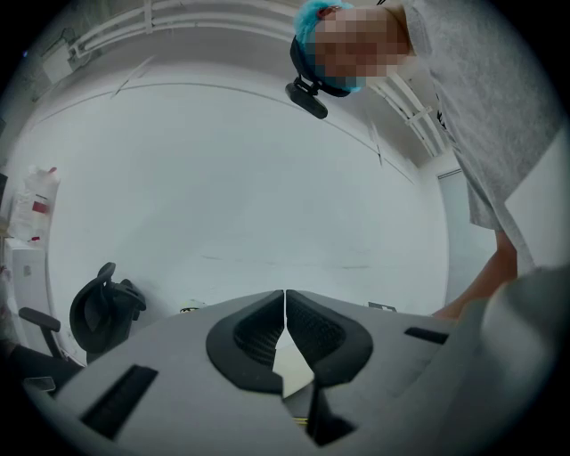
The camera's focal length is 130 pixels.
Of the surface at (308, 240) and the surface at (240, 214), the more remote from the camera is the surface at (308, 240).
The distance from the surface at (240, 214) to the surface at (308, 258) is sixteen inches.
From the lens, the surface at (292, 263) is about twenty-five inches away.
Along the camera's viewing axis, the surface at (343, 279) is twenty-nine inches out.
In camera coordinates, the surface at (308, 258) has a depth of twenty-six inches.
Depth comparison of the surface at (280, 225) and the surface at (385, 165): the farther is the surface at (385, 165).
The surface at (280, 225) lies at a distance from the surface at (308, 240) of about seven inches.
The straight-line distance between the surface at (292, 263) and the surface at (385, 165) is fifty-five inches.
